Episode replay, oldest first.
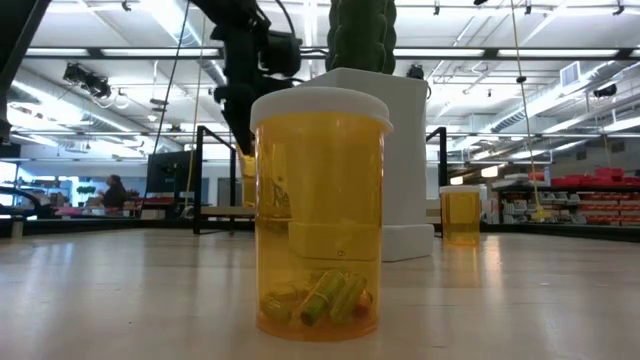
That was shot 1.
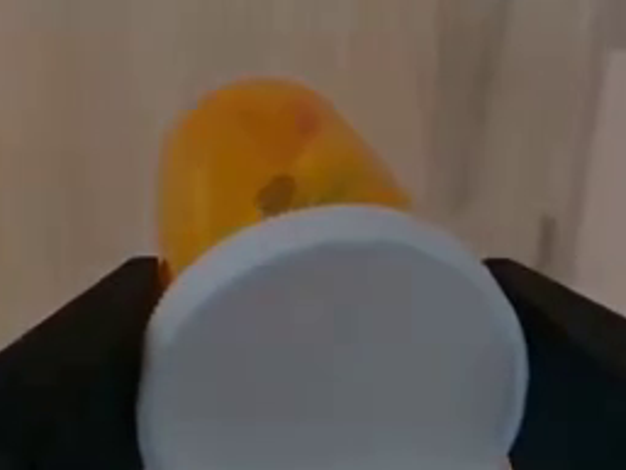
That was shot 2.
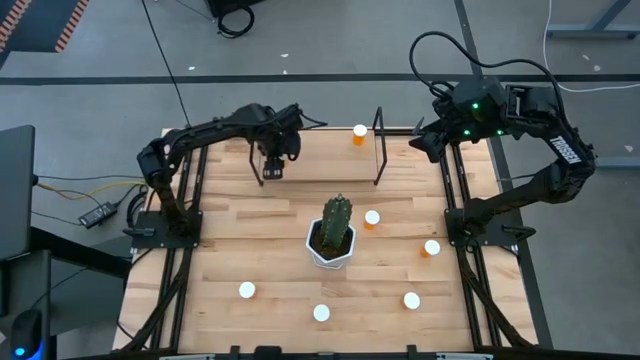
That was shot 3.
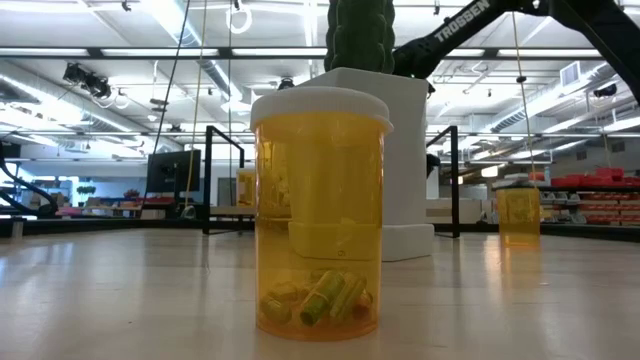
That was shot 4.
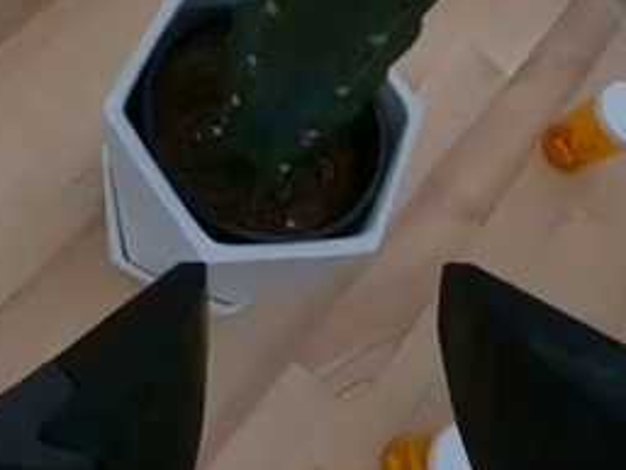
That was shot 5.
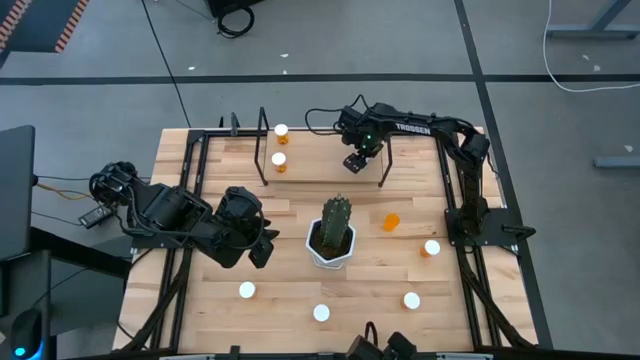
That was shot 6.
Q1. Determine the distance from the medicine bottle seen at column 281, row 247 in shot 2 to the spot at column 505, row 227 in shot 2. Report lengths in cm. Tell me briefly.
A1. About 17.5 centimeters apart.

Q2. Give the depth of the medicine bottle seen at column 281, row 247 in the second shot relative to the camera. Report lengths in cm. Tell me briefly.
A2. 8.2 centimeters.

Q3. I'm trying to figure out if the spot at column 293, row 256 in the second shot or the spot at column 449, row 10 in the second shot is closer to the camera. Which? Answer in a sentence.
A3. The spot at column 293, row 256 in the second shot is nearer the lens.

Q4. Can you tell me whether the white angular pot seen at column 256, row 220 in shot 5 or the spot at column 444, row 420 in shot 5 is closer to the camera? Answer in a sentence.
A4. That would be the white angular pot seen at column 256, row 220 in shot 5.

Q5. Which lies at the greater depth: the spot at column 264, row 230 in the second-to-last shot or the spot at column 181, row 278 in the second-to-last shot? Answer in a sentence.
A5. The spot at column 264, row 230 in the second-to-last shot is the more distant one.

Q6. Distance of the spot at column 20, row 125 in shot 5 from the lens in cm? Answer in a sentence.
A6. The spot at column 20, row 125 in shot 5 sits about 43.8 centimeters away.

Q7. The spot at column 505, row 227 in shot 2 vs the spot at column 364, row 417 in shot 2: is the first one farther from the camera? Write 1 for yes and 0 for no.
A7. 1

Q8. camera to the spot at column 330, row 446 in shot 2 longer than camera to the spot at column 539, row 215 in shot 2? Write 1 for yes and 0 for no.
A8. 0

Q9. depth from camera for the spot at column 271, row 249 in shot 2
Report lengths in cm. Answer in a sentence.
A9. It's about 8.3 centimeters away.

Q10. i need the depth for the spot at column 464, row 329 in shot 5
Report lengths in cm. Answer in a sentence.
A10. It's 9.9 centimeters away.

